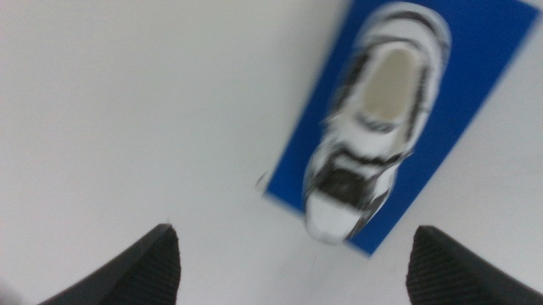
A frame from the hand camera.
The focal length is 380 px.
The shoe seen at (351, 152) sits 9 inches from the camera.
Relative to the gripper, the shoe seen at (351, 152) is on the right.
